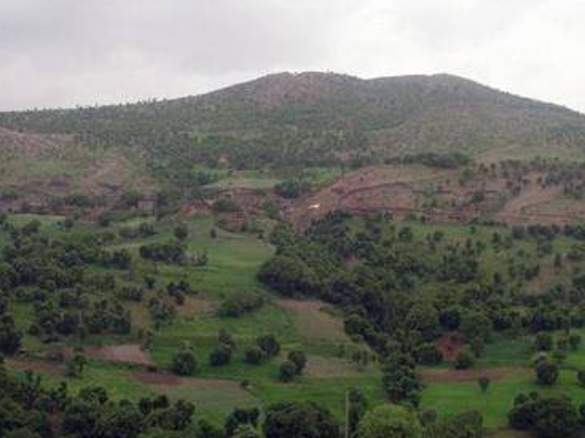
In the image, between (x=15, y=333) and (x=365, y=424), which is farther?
(x=15, y=333)

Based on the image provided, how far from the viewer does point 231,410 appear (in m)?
70.2

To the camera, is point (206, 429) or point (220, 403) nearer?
point (206, 429)

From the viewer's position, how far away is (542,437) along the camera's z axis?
65.4 m

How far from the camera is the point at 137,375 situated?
78304 mm

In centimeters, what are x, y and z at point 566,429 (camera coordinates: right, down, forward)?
(2361, 1815, 6410)

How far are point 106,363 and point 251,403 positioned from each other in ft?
58.3

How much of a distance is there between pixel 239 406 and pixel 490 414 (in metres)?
23.5

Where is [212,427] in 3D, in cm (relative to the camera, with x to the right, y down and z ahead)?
(-659, 1733, 6206)

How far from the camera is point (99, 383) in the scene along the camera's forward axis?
74.4 m

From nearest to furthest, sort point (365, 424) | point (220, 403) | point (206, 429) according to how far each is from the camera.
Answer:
point (365, 424)
point (206, 429)
point (220, 403)

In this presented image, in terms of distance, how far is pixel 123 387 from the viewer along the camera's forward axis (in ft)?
243

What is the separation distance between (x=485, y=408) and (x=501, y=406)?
5.22ft

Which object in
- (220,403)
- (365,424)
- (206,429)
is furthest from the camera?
(220,403)

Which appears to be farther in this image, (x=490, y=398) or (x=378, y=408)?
(x=490, y=398)

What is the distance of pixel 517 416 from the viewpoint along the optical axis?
66966mm

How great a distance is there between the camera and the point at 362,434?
154ft

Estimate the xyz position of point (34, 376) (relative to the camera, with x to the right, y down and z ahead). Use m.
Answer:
(-24.90, 15.27, 72.62)

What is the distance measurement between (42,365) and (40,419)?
14.9m

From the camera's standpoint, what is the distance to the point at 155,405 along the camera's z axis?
67868mm

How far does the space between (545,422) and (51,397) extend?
4423 cm

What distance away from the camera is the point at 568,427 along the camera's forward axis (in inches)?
2526

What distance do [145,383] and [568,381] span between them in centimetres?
4303
